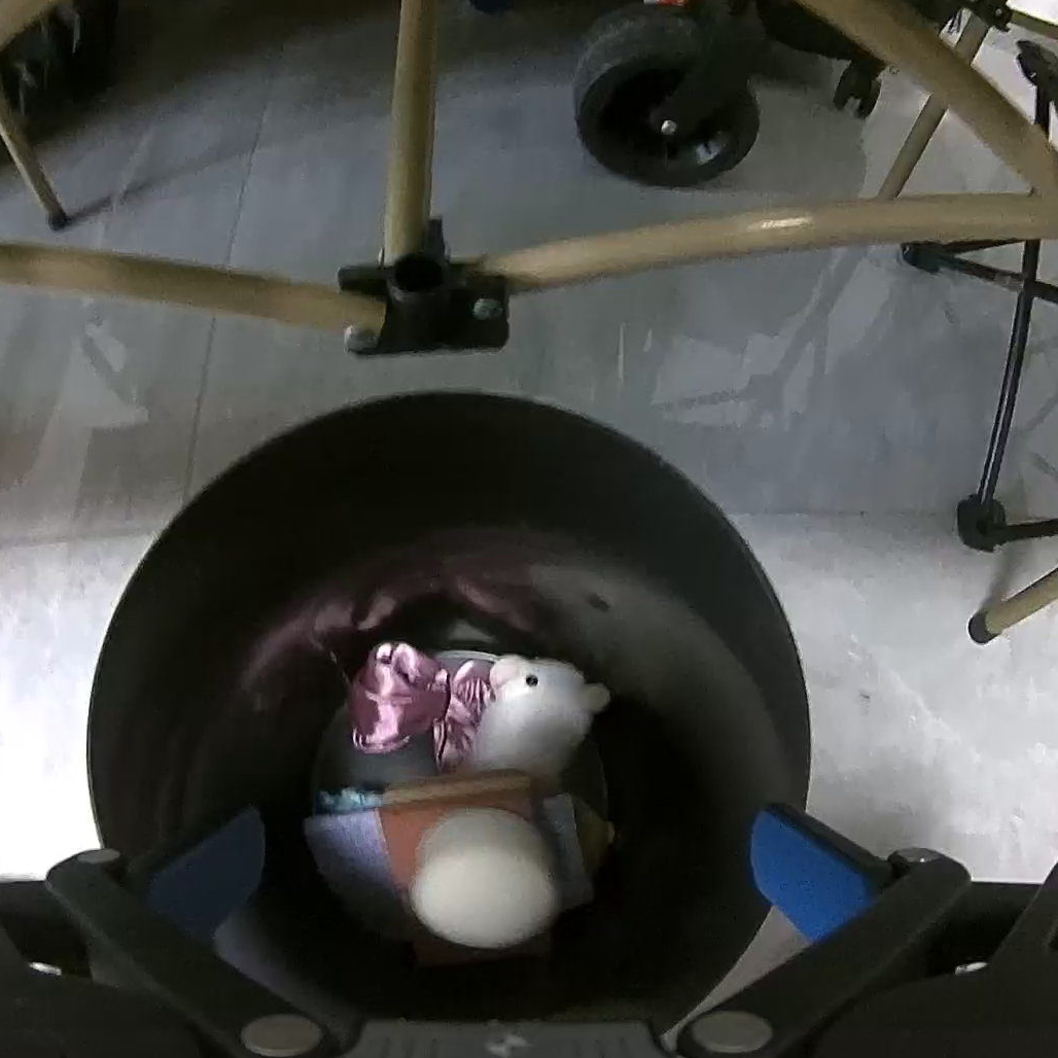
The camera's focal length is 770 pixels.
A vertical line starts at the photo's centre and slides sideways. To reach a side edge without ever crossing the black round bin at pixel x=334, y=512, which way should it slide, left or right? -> right
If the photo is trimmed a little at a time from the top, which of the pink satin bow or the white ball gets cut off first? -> the pink satin bow
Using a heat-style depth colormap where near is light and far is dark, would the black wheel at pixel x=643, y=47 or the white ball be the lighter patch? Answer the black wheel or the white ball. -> the white ball
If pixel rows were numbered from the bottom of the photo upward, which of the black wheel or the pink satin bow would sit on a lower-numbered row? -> the pink satin bow
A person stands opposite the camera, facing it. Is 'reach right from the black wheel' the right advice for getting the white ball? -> yes
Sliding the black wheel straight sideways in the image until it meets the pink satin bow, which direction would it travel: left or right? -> left
